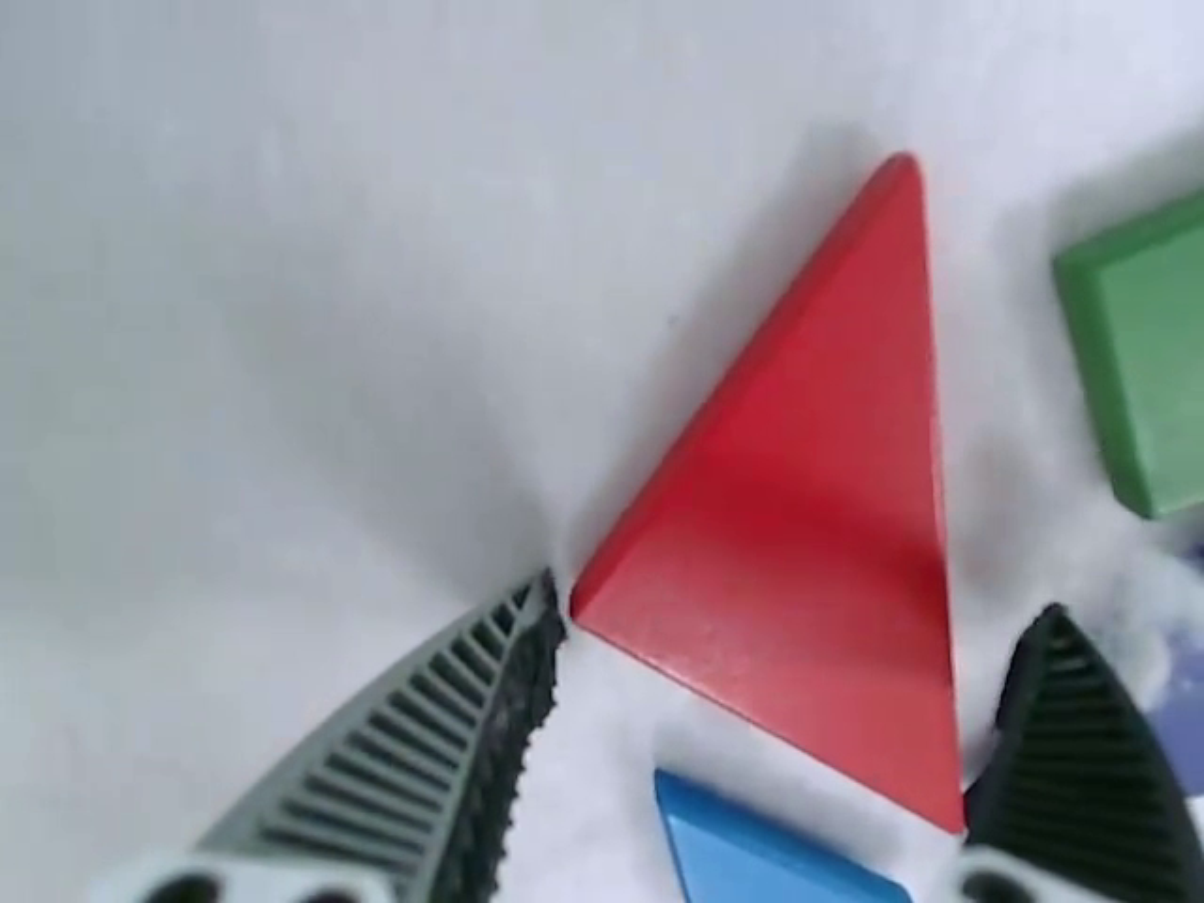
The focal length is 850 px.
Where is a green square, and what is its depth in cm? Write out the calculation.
Pixel: (1148, 367)
Edges: (1127, 219), (1127, 506)
Apparent size = 506 - 219 = 287 px
Actual size ≈ 3.6 cm
Depth = focal length * actual size / apparent size = 850 * 3.6 / 287 = 10.7 cm
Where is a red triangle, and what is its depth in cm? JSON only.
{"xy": [800, 546], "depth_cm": 10.8}
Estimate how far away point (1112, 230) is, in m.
0.101
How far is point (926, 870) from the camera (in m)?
0.137
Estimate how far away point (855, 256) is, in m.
0.096
